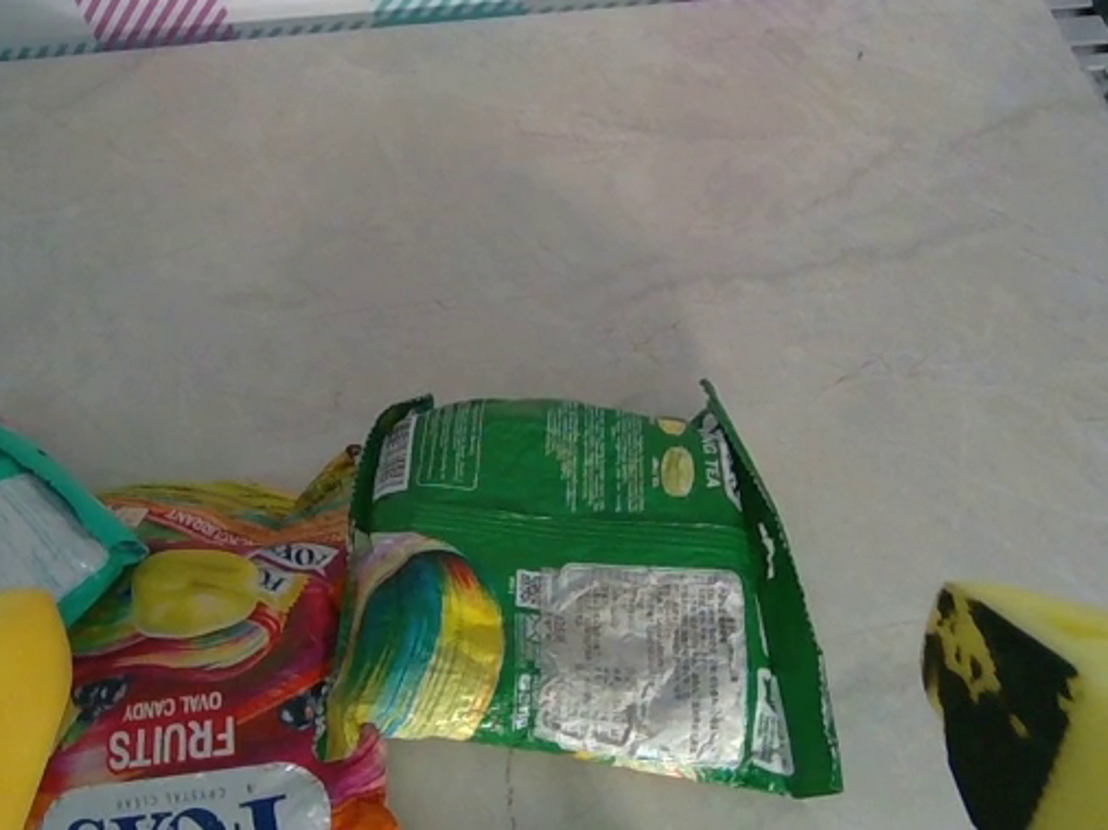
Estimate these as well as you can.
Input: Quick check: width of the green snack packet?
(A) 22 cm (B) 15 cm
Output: B
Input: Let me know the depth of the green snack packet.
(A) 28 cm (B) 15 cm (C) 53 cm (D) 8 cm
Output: A
